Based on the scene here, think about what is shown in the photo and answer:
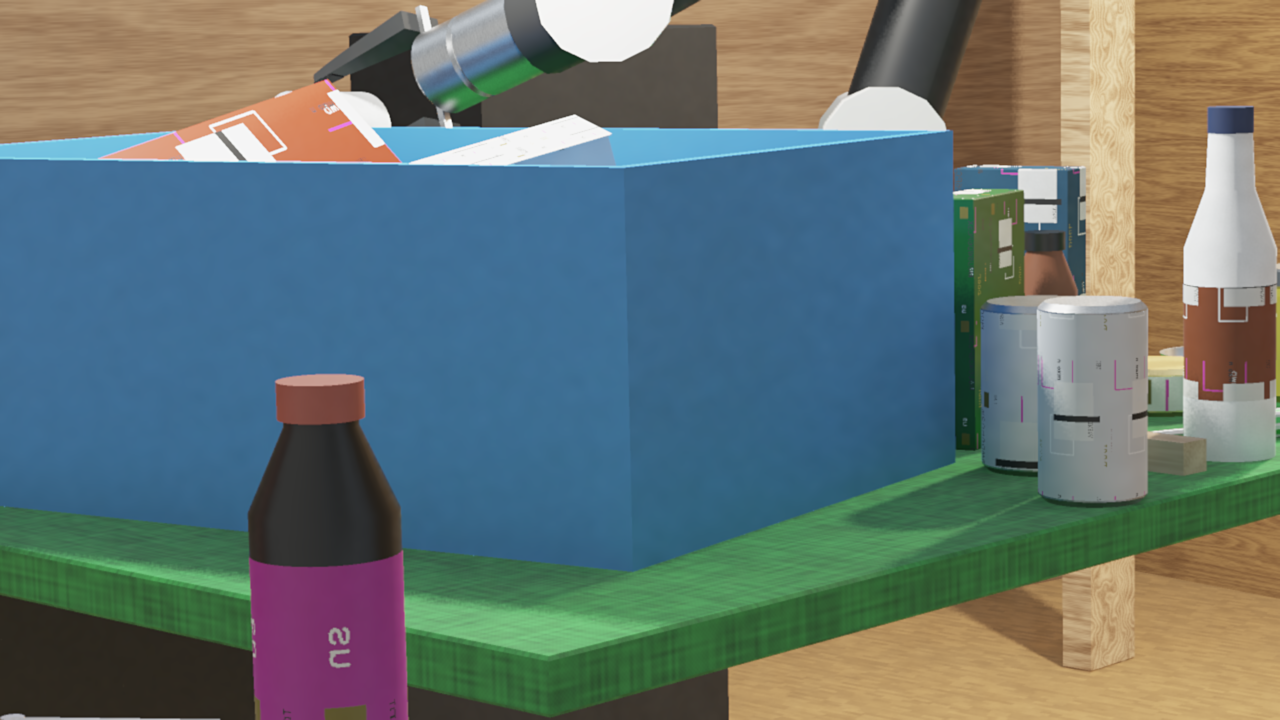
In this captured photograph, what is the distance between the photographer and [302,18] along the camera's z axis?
188.55 inches

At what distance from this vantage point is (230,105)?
4.72 m

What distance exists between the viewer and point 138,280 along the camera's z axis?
1702 mm

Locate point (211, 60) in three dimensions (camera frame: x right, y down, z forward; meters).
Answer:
(-0.713, -0.498, 4.691)

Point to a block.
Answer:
(1176, 454)

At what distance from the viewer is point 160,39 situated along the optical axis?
4.63 m

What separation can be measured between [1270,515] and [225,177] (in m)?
0.70

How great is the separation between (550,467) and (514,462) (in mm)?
24

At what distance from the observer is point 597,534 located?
5.066ft

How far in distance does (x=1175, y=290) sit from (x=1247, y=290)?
13.672ft

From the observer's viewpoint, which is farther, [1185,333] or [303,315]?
[1185,333]

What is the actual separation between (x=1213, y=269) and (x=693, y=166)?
439 millimetres

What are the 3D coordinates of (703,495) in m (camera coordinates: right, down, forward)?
(0.036, 0.077, 1.594)

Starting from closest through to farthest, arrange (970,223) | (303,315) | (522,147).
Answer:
(303,315) < (522,147) < (970,223)

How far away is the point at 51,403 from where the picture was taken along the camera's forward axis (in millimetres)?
1752

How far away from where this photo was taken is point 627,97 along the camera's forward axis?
379.0 centimetres

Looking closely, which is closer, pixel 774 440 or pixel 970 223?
pixel 774 440

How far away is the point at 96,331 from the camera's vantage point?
1725 mm
